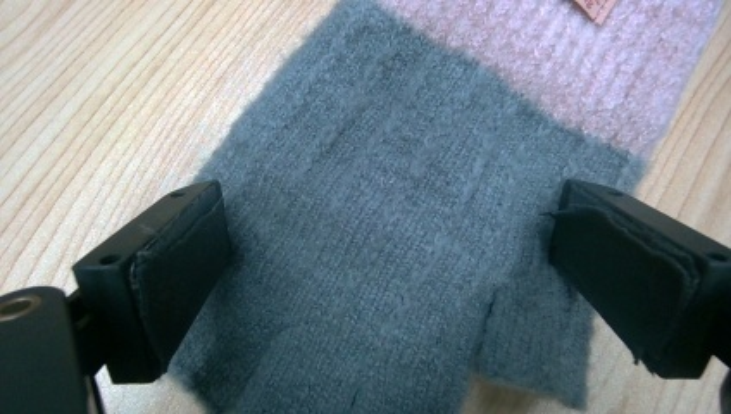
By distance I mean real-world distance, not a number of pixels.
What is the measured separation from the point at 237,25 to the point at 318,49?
34mm

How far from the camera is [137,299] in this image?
0.060 metres

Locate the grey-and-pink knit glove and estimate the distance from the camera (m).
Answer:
(414,225), 0.095 m

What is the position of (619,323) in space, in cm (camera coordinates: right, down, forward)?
(4.9, 2.2, 7.2)

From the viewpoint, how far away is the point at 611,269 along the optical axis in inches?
2.90

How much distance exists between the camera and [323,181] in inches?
3.85

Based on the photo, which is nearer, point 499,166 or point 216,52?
point 499,166

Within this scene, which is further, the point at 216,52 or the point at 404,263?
the point at 216,52

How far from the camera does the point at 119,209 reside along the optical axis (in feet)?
0.363

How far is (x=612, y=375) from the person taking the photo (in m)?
0.100

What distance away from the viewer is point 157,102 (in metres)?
0.119

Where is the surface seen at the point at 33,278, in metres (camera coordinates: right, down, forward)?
(-0.094, 0.020, 0.105)

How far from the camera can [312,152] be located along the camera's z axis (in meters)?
0.100

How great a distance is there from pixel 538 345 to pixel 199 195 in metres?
0.086

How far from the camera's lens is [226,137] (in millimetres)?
117

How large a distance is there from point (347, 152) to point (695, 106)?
0.114 m

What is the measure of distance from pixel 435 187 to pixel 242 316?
5.8 centimetres
